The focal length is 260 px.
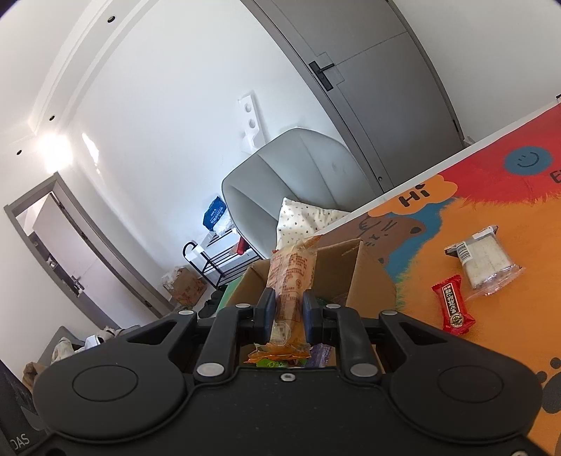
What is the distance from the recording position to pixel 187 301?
7.749ft

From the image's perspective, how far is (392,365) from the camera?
0.069 meters

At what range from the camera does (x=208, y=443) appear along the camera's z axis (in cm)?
3.4

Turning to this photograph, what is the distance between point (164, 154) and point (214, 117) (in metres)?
0.548

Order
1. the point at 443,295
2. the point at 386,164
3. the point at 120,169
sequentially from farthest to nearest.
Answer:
1. the point at 120,169
2. the point at 386,164
3. the point at 443,295

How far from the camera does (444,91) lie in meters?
1.413

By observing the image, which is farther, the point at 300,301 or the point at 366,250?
the point at 366,250

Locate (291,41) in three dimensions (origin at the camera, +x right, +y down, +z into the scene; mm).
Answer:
(22, -1260, 1405)

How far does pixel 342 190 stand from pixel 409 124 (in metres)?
1.165

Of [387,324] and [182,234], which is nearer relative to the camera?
[387,324]

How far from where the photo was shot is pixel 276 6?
1.266 metres

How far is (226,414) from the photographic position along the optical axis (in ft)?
0.138

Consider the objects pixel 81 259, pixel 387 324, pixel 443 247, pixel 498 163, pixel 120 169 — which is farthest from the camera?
pixel 81 259

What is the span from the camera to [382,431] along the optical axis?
36mm

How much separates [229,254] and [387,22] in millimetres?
2228

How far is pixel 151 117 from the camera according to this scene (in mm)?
1751

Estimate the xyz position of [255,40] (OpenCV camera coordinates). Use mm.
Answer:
(-220, -1296, 1419)

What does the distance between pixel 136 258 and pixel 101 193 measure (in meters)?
0.794

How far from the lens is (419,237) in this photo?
1.067 feet

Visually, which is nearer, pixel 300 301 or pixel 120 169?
pixel 300 301

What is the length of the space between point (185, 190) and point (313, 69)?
1.396 meters

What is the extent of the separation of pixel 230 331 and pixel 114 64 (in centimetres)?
247.9

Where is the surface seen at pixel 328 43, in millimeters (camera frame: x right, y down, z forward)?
(270, -1240, 1390)
